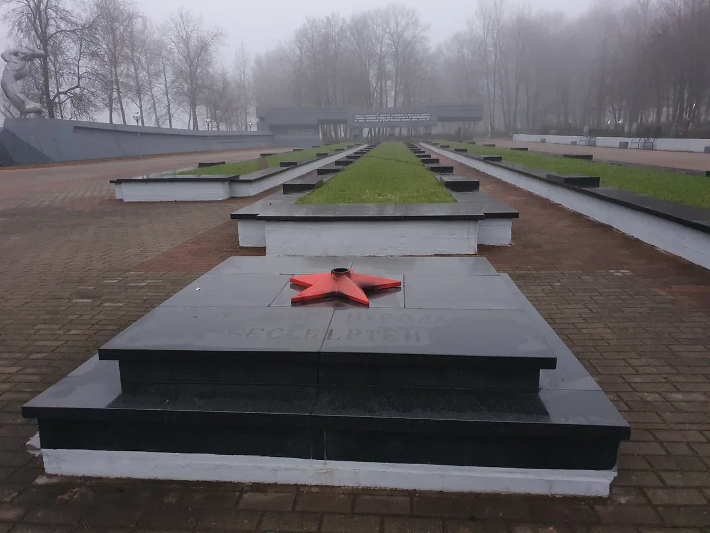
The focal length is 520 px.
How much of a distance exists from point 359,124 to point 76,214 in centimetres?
5234

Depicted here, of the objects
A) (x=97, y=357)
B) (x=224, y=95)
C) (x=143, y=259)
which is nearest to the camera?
(x=97, y=357)

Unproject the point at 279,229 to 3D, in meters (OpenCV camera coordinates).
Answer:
(-1.10, -0.54, 7.52)

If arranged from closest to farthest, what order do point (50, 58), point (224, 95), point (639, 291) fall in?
point (639, 291)
point (50, 58)
point (224, 95)

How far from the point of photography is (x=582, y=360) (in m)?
4.04

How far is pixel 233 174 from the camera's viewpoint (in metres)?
15.7

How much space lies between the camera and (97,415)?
271 centimetres

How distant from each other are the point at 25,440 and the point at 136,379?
877mm

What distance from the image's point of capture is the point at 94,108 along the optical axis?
3744 centimetres

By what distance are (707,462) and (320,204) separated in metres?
6.60

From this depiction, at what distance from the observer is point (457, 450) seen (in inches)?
103

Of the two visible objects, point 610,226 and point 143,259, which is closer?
point 143,259

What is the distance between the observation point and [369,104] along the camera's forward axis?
79.8 m

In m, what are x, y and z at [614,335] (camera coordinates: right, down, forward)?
(2.27, 0.60, 4.54)

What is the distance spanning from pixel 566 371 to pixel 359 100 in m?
80.9

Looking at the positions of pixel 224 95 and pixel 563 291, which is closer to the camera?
pixel 563 291

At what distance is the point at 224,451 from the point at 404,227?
5.00 meters

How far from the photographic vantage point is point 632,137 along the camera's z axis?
4000 cm

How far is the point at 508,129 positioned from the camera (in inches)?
2992

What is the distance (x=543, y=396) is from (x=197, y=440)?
73.0 inches

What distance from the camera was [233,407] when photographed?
2.67 metres

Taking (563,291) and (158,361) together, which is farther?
(563,291)

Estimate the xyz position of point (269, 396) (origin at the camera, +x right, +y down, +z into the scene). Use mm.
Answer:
(-455, 692, 2764)
